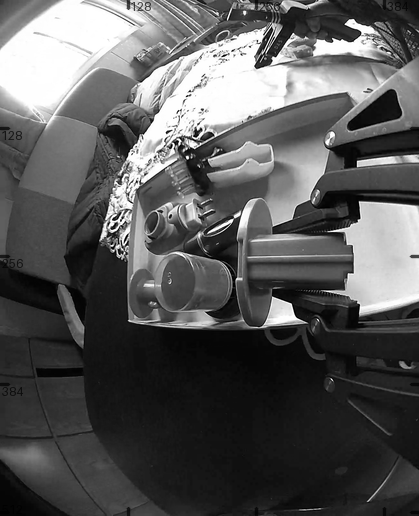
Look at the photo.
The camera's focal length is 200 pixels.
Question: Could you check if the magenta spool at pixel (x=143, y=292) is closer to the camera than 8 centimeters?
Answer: no

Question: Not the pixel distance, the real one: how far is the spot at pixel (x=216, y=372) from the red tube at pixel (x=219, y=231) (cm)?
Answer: approx. 13.6 centimeters

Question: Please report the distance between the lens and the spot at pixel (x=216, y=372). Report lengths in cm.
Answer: approx. 17.5 centimeters

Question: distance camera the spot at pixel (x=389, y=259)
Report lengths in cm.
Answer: approx. 10.8 centimeters

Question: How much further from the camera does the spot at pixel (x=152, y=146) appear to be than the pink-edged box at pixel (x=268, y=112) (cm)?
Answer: approx. 18.2 centimeters

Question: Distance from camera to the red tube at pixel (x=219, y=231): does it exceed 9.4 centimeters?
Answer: yes

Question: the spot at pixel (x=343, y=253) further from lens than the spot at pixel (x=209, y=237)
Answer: no

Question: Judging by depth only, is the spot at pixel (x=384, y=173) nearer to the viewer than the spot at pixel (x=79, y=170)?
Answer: yes

